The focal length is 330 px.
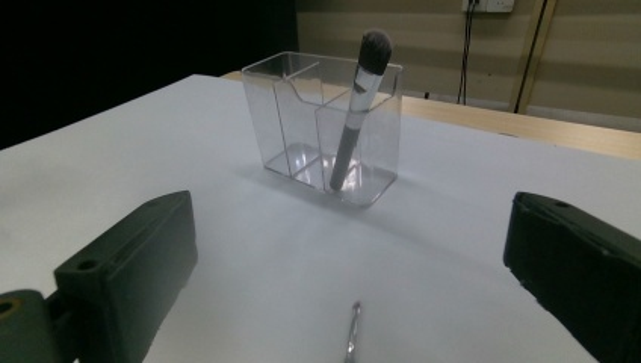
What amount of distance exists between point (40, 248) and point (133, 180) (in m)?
0.098

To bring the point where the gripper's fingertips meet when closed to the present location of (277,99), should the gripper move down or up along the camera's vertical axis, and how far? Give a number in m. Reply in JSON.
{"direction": "up", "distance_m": 0.075}

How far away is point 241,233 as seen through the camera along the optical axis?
0.859 ft

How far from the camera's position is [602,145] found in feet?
1.125

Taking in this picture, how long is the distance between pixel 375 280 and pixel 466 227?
0.274ft

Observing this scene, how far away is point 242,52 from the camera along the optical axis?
1176 mm

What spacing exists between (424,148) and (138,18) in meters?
0.883

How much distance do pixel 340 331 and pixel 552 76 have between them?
1.425 meters

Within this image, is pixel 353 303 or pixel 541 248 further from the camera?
pixel 353 303

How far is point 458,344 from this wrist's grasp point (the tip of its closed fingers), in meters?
0.121

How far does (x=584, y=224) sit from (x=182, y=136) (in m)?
0.420

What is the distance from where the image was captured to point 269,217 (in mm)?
274

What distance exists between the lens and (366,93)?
0.211 metres

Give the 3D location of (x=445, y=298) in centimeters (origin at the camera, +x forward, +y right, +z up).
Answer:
(19.8, 7.6, -7.1)

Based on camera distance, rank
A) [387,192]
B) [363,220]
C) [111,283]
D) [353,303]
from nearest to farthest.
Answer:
[111,283]
[353,303]
[363,220]
[387,192]

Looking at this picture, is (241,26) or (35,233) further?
(241,26)

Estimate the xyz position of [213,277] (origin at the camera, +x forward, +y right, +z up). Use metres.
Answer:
(0.229, -0.073, -0.067)

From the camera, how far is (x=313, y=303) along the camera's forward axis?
0.205 m

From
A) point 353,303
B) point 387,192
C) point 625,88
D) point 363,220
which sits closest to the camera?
point 353,303

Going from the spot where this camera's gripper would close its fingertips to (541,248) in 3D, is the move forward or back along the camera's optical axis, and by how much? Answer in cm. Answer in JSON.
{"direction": "back", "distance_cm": 3.6}

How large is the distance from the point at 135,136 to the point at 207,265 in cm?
27.6

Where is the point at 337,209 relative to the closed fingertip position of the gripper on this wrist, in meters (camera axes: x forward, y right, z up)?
(0.161, 0.007, -0.015)

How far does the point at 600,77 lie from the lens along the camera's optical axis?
1140 mm

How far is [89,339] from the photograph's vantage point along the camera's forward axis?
0.176 ft

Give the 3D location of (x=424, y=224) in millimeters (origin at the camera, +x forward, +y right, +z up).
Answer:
(248, 80, -32)

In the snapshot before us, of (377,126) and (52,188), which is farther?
(52,188)

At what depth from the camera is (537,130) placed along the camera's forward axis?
0.381 metres
